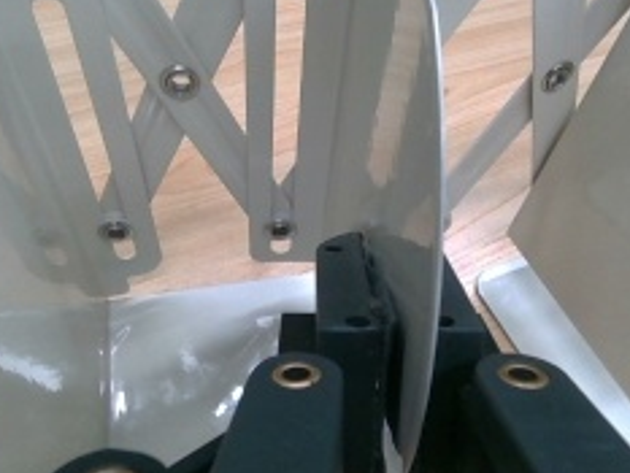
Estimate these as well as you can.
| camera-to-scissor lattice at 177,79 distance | 15 cm |
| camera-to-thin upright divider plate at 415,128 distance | 8 cm |
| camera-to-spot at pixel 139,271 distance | 20 cm |
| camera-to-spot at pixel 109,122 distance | 16 cm |
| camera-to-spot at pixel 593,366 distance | 21 cm |
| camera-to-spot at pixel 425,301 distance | 8 cm |
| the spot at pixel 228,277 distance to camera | 22 cm |
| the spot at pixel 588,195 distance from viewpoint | 19 cm |
